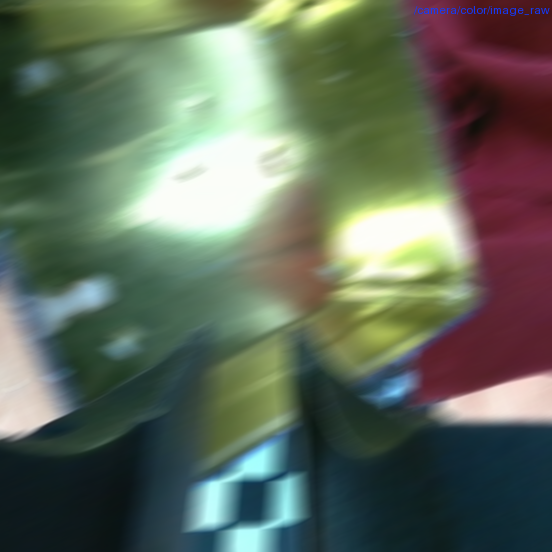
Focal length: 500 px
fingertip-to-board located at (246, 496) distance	23 centimetres
